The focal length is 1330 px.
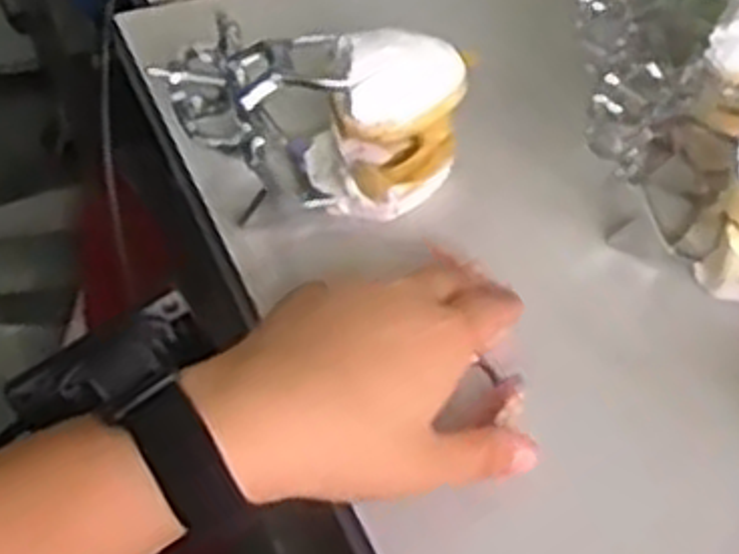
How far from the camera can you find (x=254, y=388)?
0.449 m

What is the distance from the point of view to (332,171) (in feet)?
2.102

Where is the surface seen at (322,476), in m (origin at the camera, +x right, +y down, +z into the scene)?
(-0.015, 0.066, 0.450)

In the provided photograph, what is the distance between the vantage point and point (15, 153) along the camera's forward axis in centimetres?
195.2

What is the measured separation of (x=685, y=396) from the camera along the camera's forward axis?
1.761ft

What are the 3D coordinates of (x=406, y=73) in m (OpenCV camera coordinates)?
(0.017, -0.090, 0.584)

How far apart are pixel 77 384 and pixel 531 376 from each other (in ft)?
0.606

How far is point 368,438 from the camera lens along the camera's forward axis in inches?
17.94

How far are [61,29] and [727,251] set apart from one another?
536 mm

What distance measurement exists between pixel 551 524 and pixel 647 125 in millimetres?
182

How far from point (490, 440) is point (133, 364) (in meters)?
0.133

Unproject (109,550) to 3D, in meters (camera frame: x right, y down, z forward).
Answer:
(-0.082, 0.087, 0.445)

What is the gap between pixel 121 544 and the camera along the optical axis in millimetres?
446

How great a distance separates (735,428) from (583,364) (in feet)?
0.227

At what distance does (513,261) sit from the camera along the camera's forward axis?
603 millimetres

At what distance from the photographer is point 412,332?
471mm

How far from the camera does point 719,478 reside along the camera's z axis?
506 mm
